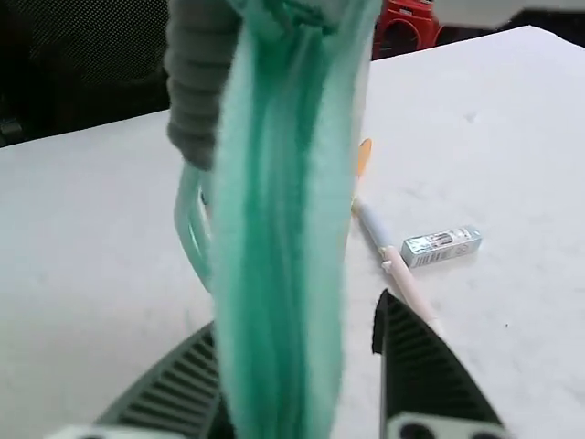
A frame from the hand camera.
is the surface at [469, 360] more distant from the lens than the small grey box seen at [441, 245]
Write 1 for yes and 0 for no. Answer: 0
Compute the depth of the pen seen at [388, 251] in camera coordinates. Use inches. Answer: 12.1 in
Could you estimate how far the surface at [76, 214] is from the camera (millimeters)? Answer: 343 mm
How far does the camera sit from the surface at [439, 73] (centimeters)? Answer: 53.3 cm
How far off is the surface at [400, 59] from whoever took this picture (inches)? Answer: 22.1 in
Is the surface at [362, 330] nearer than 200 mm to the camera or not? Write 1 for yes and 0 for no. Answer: 0
